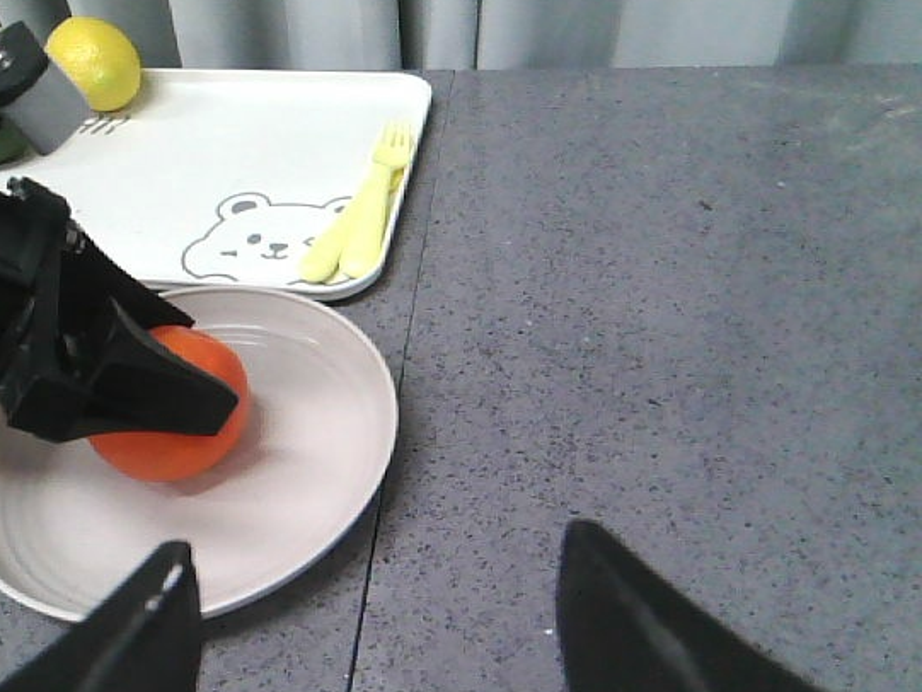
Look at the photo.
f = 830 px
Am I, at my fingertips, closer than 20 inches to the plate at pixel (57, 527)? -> yes
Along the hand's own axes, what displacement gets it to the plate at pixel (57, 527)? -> 5.5 inches left, 4.9 inches down and 8.8 inches forward
